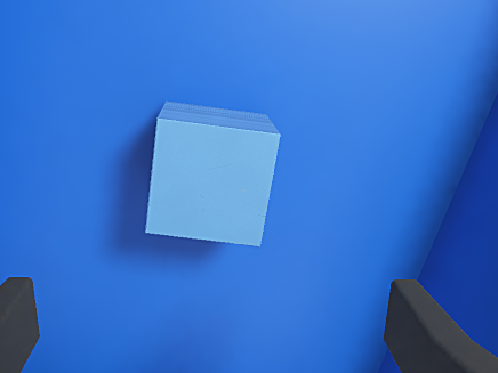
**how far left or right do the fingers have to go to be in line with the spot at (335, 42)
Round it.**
2 inches to the right

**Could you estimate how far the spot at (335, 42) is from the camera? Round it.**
~8 inches

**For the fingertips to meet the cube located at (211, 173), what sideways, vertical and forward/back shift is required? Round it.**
0 inches to the right, 1 inch up, 2 inches forward

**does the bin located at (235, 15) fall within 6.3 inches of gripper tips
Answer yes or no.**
Yes

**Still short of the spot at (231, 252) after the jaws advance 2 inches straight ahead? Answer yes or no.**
Yes

